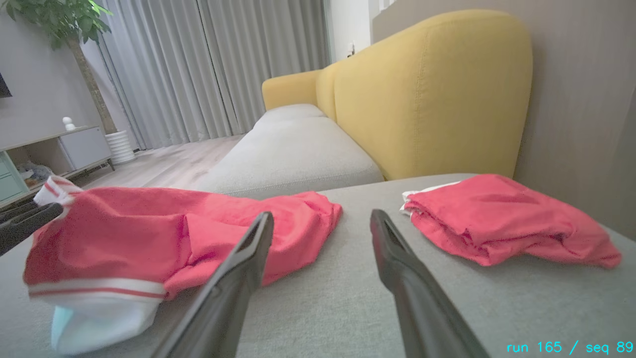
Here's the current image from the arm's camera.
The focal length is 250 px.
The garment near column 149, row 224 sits 24.0 cm from the camera.
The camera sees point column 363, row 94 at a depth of 91.5 cm.
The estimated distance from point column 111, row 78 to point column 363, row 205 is 431.3 cm.
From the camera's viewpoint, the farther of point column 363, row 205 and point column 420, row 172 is point column 420, row 172.
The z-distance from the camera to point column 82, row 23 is 230.8 cm.
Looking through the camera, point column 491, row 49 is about 51.3 cm away.
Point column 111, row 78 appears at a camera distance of 318.2 cm.
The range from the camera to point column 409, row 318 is 6.8 cm.
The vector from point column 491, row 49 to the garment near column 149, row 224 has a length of 69.9 cm.
